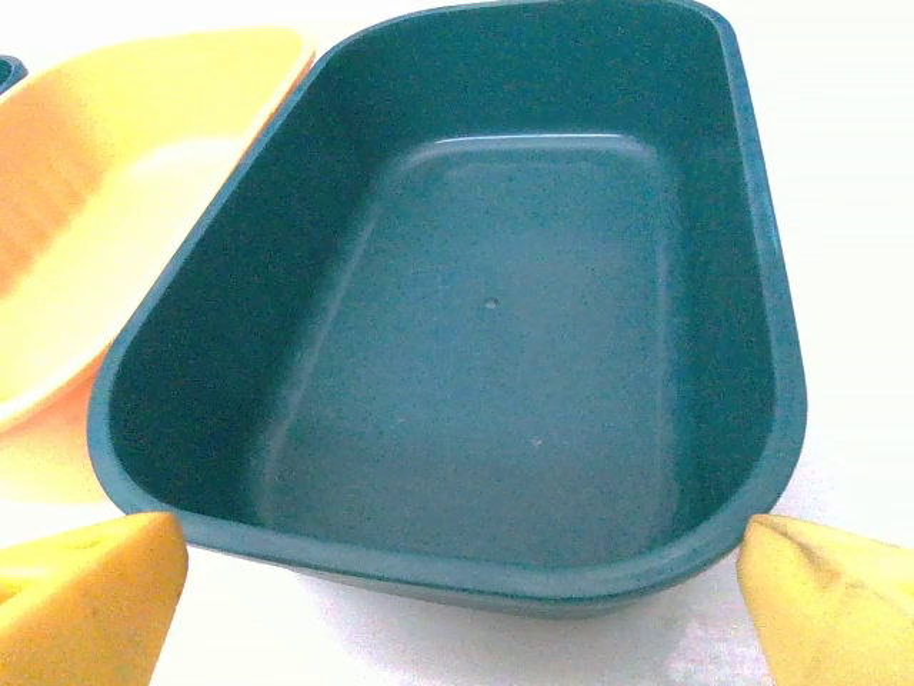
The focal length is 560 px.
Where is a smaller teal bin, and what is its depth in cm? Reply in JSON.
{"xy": [464, 353], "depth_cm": 20.5}
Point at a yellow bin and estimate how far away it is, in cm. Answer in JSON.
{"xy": [122, 139], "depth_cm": 32.2}
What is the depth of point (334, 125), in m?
0.24
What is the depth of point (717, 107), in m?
0.19
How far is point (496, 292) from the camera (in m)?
0.22
